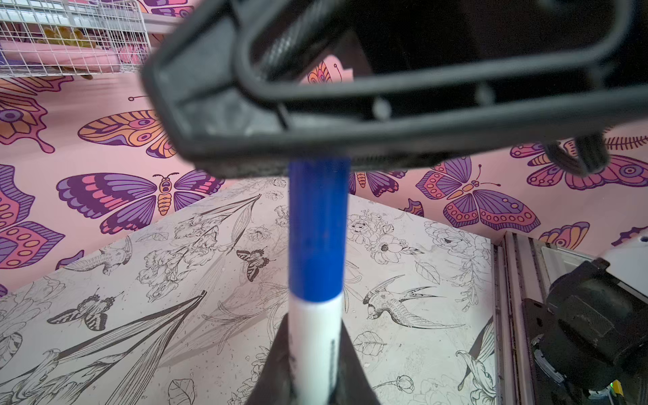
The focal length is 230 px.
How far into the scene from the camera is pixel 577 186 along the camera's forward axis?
1.492 feet

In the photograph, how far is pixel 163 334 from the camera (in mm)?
339

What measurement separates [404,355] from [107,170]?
2.083ft

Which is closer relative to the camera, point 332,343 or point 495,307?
point 332,343

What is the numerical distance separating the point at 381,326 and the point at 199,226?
0.449 meters

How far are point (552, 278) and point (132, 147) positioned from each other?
2.922ft

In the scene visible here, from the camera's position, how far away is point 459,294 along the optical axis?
404mm

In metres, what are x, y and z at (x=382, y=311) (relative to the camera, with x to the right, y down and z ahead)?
(0.117, 0.175, 0.375)

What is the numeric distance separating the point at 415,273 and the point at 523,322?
164mm

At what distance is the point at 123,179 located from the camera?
1.654 ft

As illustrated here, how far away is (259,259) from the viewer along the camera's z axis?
467 millimetres

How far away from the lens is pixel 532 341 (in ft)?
1.075

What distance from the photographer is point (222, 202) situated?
2.132 ft

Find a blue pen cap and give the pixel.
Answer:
(317, 228)

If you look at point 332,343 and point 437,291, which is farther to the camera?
point 437,291

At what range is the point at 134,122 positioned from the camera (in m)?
0.497

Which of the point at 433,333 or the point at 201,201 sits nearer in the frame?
the point at 433,333

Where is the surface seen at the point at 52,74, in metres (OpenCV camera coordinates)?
(-0.304, -0.136, 0.267)
